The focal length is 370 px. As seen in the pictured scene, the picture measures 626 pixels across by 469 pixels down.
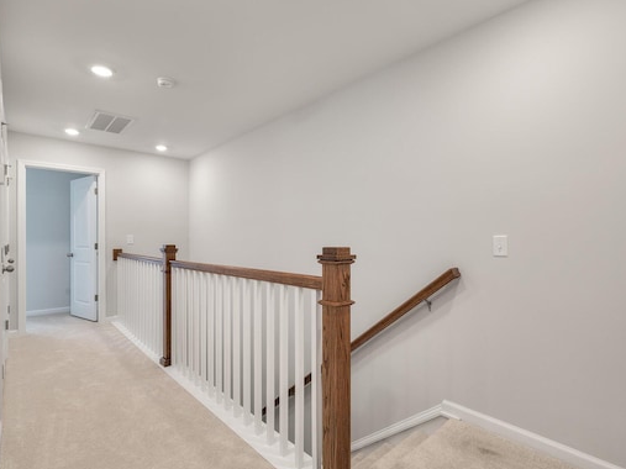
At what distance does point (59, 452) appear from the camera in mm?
1785

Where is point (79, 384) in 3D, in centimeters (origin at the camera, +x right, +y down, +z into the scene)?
(-165, 107, 261)

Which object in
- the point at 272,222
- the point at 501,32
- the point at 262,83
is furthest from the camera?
the point at 272,222

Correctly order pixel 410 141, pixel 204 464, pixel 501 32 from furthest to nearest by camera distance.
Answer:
pixel 410 141
pixel 501 32
pixel 204 464

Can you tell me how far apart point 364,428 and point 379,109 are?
2415 mm

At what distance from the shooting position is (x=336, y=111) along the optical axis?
3055 mm

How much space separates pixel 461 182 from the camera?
2165mm

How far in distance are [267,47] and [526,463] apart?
2746mm

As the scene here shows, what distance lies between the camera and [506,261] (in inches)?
76.7

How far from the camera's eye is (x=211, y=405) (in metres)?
2.21

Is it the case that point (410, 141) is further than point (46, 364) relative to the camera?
No

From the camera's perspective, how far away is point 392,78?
2.61 metres

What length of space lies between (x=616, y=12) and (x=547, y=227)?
0.99 m

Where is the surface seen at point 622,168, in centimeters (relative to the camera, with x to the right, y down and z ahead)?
(137, -29, 159)

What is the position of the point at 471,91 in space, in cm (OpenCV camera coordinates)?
(93, -84, 214)

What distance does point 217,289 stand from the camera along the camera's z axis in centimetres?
222

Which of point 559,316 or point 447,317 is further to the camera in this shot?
point 447,317

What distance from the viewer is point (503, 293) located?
1956 millimetres

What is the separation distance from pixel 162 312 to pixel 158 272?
37 cm

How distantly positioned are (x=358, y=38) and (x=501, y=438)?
2446 millimetres

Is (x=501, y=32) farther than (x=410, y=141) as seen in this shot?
No

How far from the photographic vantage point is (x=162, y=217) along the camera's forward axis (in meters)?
5.24

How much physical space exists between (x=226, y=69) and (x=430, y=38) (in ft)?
4.70
